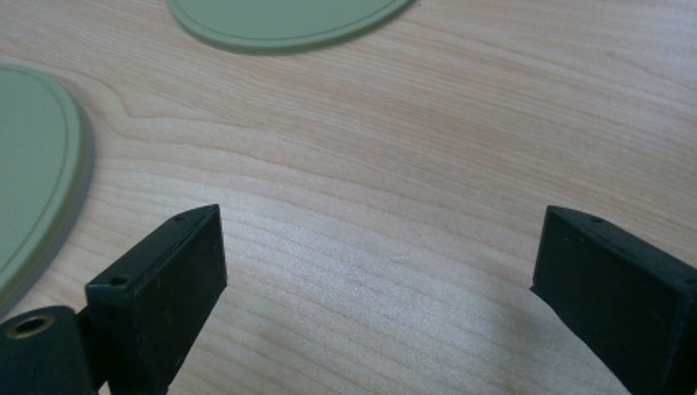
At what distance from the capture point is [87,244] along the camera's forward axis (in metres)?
0.14

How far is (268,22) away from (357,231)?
0.417 feet

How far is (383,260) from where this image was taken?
123 millimetres

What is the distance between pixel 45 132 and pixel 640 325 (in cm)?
20.7

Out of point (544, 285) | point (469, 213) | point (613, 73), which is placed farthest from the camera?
point (613, 73)

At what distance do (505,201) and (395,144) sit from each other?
0.05m

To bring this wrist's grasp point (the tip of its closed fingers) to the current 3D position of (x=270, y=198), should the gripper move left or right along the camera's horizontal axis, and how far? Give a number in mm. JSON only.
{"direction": "left", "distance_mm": 39}

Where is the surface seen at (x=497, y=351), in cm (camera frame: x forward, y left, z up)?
(10.6, -4.5, -4.6)

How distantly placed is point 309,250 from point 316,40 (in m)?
0.11

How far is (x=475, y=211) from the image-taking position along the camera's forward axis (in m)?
0.13

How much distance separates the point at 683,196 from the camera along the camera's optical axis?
0.402 feet

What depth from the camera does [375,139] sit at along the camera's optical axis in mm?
146

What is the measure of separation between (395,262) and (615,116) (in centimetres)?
10.7

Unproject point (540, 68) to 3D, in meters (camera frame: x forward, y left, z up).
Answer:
(0.155, -0.084, 0.056)

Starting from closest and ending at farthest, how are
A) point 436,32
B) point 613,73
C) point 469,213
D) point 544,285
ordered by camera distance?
1. point 544,285
2. point 469,213
3. point 613,73
4. point 436,32

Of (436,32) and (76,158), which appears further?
(436,32)

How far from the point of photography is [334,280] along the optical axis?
121 millimetres

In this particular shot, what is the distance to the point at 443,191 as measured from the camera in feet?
0.43

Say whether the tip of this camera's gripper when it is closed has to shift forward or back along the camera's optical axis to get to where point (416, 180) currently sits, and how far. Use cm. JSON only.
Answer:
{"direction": "forward", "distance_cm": 2.3}

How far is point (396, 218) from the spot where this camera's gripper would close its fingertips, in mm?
19

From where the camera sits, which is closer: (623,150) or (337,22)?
(623,150)

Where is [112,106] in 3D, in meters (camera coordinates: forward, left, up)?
(0.171, 0.114, 0.044)

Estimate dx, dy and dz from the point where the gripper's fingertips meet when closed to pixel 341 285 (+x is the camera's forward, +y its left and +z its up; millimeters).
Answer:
(8, 11, -23)

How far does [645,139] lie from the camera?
134mm

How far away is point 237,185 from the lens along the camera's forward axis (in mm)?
143
